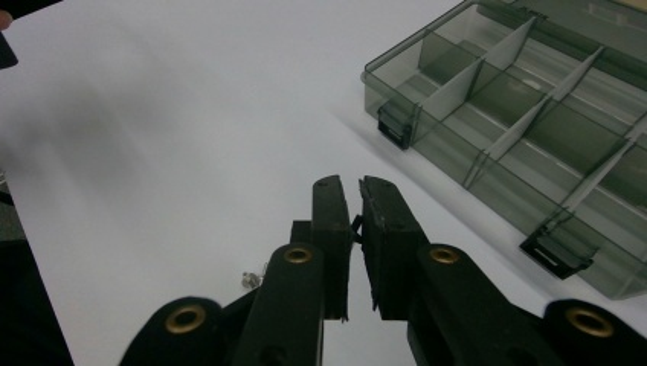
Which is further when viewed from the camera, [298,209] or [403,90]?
[403,90]

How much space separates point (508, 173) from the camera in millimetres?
174

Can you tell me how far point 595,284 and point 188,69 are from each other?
33.2 centimetres

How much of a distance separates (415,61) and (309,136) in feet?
0.343

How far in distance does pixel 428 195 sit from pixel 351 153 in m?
0.061

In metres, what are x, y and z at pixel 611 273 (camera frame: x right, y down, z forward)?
(0.139, 0.044, 0.159)

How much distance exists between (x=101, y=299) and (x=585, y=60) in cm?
35.2

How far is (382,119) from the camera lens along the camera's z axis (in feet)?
0.733

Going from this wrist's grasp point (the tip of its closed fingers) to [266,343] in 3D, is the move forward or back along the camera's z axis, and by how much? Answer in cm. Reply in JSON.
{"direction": "back", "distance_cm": 6.5}

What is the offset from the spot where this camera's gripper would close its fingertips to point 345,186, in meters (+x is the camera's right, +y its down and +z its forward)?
(0.006, -0.004, 0.112)

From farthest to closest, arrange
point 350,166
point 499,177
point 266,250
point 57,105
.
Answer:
point 57,105, point 350,166, point 266,250, point 499,177

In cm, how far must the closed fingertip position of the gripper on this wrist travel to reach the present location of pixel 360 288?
9.5

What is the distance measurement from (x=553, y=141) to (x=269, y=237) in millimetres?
194

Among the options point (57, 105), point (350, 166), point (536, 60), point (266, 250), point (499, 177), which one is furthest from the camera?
point (57, 105)

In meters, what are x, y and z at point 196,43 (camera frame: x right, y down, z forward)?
(-0.122, -0.134, 0.318)

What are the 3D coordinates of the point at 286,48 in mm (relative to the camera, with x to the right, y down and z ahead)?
(-34, -124, 305)

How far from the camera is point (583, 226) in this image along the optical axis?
0.510ft

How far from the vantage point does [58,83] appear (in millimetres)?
302

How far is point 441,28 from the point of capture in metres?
0.253

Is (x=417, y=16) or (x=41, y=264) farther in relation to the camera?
(x=417, y=16)

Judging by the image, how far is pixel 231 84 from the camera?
28.5 centimetres

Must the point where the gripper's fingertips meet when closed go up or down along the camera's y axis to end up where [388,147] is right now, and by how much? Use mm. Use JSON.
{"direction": "up", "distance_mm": 32}

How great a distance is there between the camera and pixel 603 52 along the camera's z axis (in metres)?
0.218

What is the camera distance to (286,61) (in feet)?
0.968

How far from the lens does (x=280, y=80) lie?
283mm

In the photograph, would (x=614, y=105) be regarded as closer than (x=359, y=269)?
No

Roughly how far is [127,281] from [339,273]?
0.181 m
